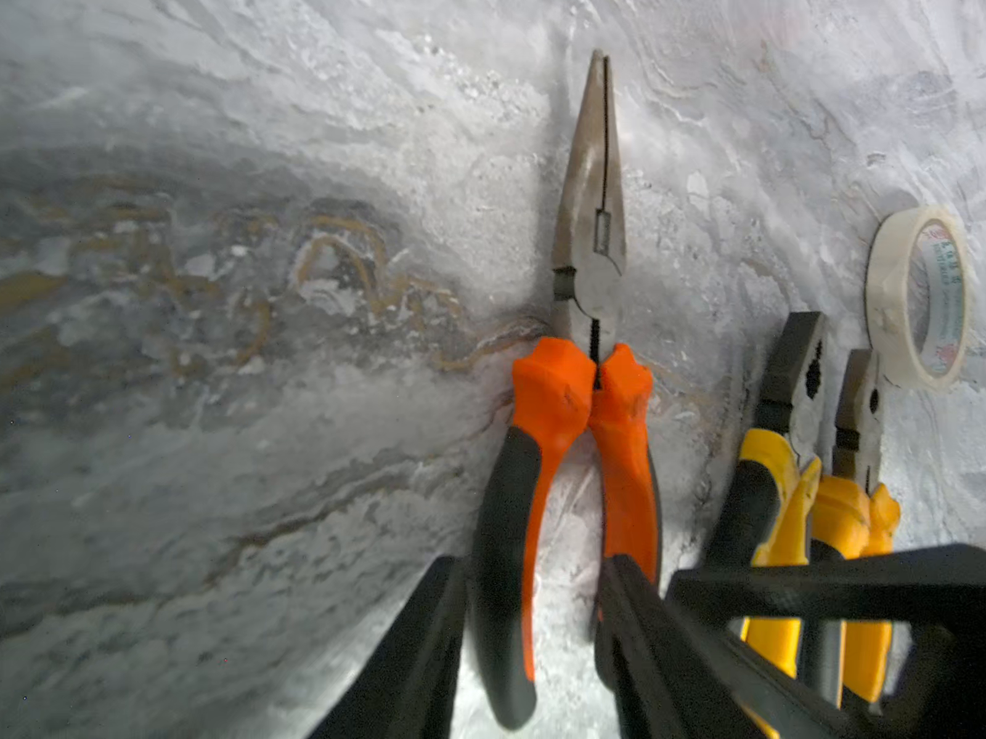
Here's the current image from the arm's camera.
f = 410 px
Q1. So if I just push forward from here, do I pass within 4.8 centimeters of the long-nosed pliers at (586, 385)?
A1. Yes.

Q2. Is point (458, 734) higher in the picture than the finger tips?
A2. No.

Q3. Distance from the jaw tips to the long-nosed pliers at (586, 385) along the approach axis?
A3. Roughly 2.6 centimeters.

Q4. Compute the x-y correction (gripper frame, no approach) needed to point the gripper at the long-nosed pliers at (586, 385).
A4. Right: 1.3 centimeters, up: 3.4 centimeters.

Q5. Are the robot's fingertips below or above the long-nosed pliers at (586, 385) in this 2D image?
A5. Below.

